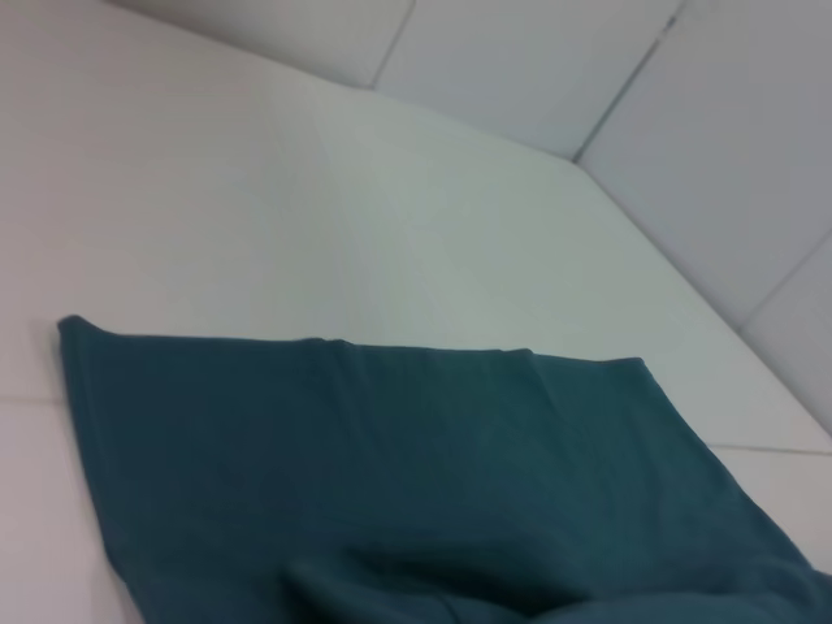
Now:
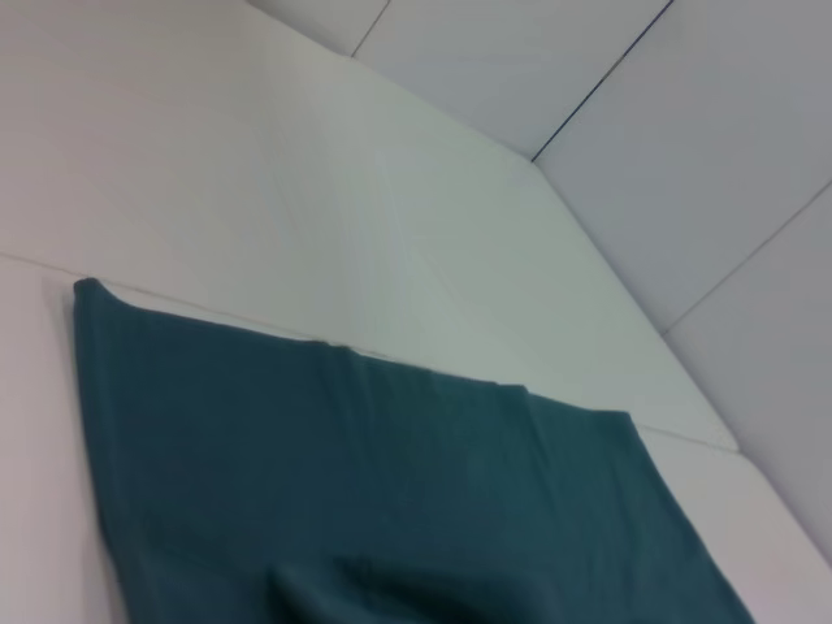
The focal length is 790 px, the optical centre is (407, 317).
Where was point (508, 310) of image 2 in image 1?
[563, 341]
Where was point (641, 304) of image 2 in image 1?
[709, 302]
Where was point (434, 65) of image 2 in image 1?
[455, 82]
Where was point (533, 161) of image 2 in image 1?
[575, 162]
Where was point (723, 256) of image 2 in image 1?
[793, 241]
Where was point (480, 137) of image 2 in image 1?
[513, 147]
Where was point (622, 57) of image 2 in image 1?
[654, 41]
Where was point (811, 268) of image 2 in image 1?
out of view
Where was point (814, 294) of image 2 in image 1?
out of view
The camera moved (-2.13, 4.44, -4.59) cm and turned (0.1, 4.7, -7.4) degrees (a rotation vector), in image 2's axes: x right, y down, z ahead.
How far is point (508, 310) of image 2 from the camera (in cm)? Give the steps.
In image 1: (563, 341)
Lens distortion: small
Without the rotation = (563, 341) rotated by (-0.1, -4.7, 7.4) degrees = (492, 358)
Disparity in y = 358 − 310 = 48 px
Pixels from centre = 358 − 317 = 41 px
Depth = (focal length × move down − pixels from centre × move ahead) ÷ disparity = (790 × 4.44 − 41 × (-4.59)) ÷ 48 = (3507.6 − (-188.19)) ÷ 48 = 3695.79 ÷ 48 = 77.0 cm
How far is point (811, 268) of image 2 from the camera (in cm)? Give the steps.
In image 1: out of view, so can't triangulate
Depth ≈ 94.6 cm
